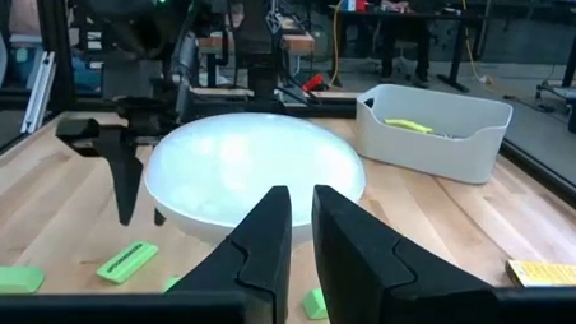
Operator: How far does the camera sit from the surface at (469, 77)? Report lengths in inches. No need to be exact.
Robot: The surface at (469, 77) sits about 171 in away.
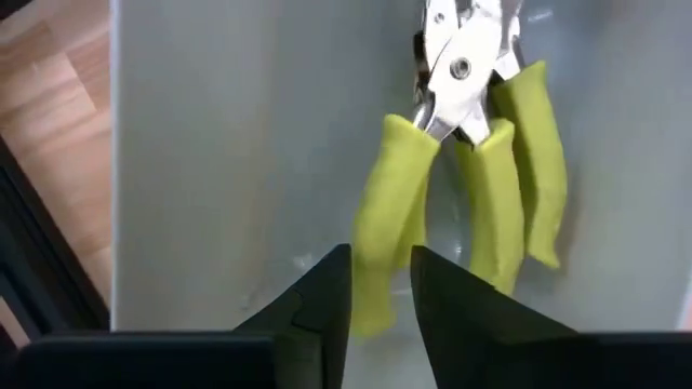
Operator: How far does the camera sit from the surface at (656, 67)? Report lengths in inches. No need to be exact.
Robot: The surface at (656, 67) sits about 5 in away.
